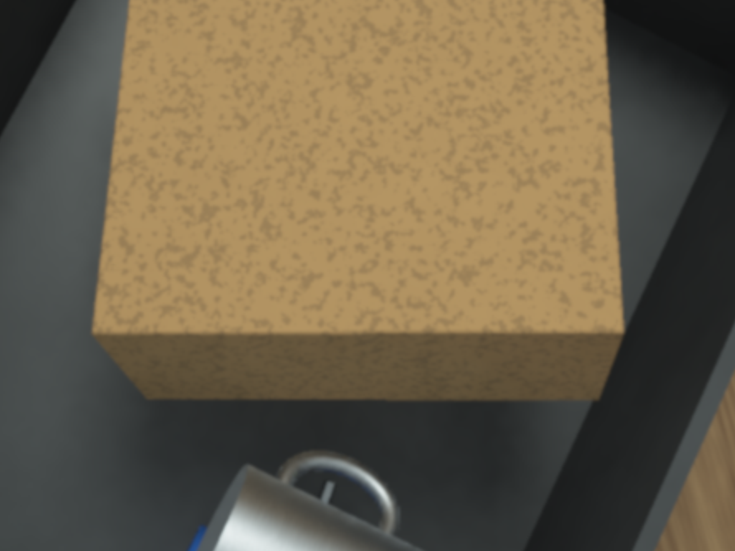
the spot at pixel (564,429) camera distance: 71.9 cm
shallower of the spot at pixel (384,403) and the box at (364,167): the box at (364,167)
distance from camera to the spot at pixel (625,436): 63.5 cm
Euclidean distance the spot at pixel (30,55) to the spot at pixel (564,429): 37.8 cm
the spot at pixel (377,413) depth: 70.8 cm
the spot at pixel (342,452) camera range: 70.3 cm
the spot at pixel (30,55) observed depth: 67.9 cm
